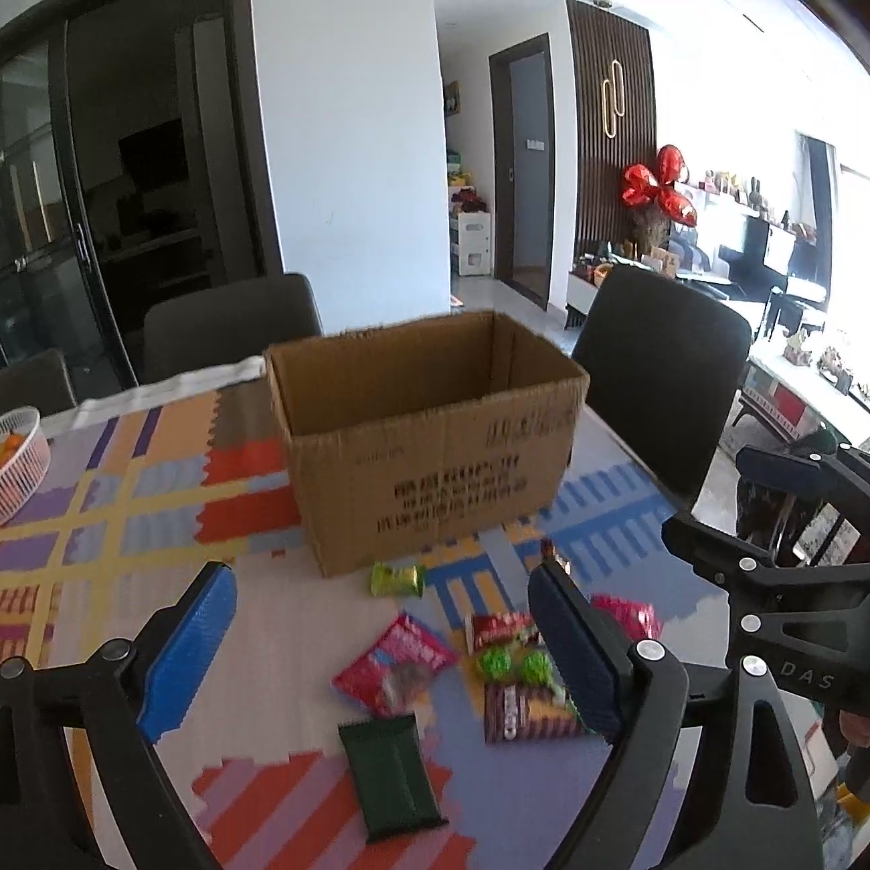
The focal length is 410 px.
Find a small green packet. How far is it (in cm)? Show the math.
Location: (399, 579)
Endpoints: (369, 579), (425, 582)
Size in the image = √((425 − 369)² + (582 − 579)²) = 56 px
Real size ≈ 4.6 cm
Distance = focal length × real size ÷ size in the image = 410 × 4.6 ÷ 56 = 33.7 cm
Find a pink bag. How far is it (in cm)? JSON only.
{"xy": [393, 662], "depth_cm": 26.3}
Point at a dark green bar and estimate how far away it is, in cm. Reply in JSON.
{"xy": [389, 768], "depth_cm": 20.7}
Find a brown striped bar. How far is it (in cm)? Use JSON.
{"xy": [521, 720], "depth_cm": 22.5}
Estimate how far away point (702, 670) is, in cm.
5.9
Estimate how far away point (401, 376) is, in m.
0.401
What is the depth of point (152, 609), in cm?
31.7
